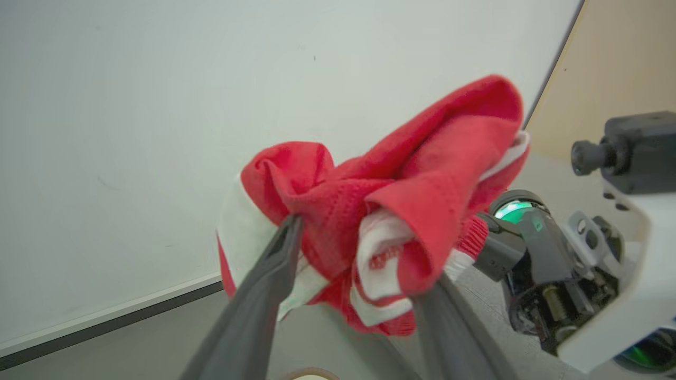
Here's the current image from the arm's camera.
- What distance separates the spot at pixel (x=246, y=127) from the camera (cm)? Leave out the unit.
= 54.0
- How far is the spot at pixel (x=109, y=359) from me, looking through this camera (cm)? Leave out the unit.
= 53.3
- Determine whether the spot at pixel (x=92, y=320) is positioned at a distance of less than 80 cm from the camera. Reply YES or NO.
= YES
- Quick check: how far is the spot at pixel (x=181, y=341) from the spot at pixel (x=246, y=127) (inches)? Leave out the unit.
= 20.6
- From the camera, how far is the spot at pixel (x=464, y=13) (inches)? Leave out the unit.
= 29.3
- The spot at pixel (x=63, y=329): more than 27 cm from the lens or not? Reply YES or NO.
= YES
